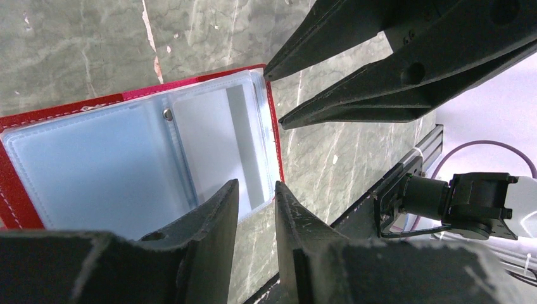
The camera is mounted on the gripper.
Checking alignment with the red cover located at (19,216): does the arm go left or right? left
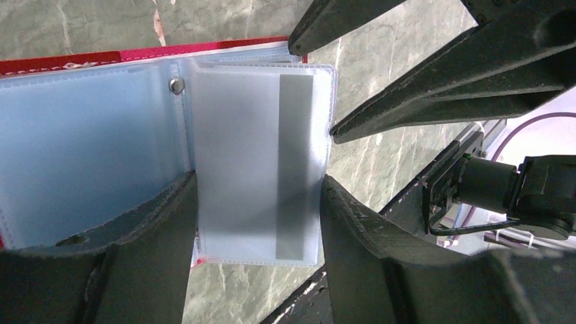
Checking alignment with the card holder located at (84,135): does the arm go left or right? left
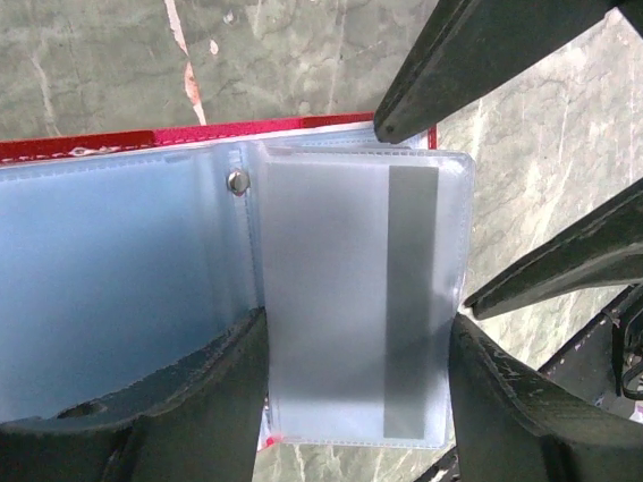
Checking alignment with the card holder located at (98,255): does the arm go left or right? left
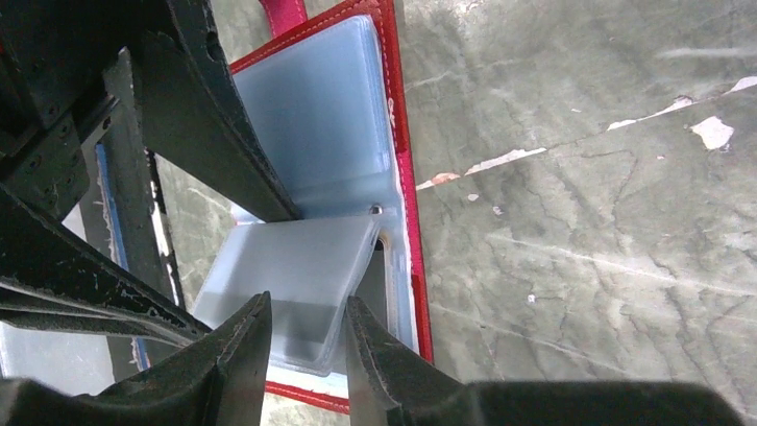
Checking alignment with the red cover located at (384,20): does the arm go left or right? right
